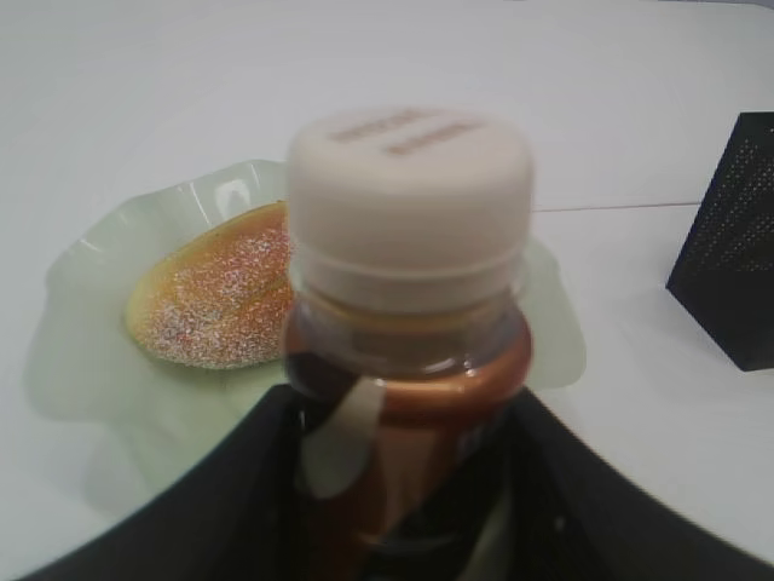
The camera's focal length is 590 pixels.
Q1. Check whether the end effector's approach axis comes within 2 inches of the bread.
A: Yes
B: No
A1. B

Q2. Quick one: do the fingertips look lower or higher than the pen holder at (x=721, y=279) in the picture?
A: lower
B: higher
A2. A

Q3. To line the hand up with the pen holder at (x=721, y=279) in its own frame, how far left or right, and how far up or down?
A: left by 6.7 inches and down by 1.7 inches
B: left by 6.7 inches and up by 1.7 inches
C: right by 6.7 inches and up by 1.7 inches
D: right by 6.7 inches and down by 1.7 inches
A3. D

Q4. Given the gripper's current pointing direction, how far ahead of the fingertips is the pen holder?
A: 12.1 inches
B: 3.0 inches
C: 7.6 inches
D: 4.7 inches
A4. C

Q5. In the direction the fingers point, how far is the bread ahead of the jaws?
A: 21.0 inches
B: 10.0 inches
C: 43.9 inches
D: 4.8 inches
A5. D

